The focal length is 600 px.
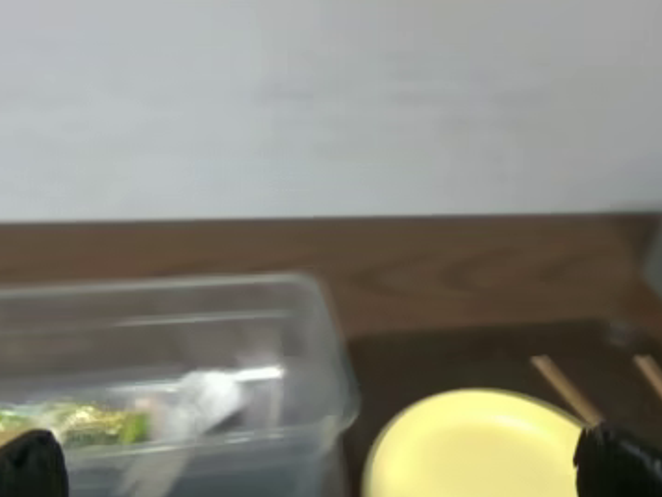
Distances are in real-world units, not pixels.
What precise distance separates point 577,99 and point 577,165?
0.080m

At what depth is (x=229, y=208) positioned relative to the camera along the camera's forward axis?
62.6 cm

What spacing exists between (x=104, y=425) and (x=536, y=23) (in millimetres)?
501

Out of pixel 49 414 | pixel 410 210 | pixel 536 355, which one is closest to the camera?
pixel 49 414

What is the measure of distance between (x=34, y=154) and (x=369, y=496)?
16.84 inches

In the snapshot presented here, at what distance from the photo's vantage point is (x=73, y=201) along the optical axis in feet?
1.944

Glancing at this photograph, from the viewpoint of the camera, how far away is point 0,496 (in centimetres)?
7.9

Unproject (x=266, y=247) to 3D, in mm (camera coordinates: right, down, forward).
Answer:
(-65, -1, 605)

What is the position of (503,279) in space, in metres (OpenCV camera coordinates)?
(0.170, 0.030, 0.598)

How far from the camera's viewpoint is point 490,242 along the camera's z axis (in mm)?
645

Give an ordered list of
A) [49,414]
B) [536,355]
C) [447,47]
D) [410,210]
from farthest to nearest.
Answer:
1. [410,210]
2. [447,47]
3. [536,355]
4. [49,414]

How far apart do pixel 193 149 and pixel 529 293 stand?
0.353m

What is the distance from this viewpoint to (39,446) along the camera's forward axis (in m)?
0.090

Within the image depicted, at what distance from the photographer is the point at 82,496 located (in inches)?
12.78

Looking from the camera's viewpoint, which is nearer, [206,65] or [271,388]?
[271,388]

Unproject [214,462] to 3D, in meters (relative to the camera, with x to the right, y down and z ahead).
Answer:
(-0.063, 0.115, 0.321)

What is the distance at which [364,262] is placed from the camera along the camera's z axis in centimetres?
60.0

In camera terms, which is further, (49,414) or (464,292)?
(464,292)

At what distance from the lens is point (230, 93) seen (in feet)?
1.817

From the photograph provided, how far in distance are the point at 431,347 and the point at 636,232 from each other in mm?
334

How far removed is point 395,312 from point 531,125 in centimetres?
24.8

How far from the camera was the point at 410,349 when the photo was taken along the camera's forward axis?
505mm

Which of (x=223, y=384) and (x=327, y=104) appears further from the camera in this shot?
(x=327, y=104)
